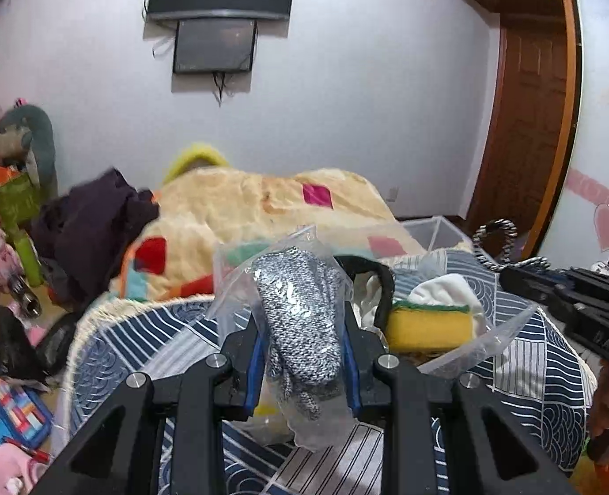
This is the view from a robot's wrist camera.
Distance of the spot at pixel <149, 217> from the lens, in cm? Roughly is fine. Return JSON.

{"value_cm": 57}

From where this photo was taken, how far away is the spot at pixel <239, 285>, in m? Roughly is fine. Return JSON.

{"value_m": 0.10}

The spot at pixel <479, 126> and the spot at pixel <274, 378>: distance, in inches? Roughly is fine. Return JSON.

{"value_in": 99}

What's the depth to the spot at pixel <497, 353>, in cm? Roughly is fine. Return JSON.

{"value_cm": 22}

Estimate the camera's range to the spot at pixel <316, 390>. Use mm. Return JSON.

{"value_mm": 85}

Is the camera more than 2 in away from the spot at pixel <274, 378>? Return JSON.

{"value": true}

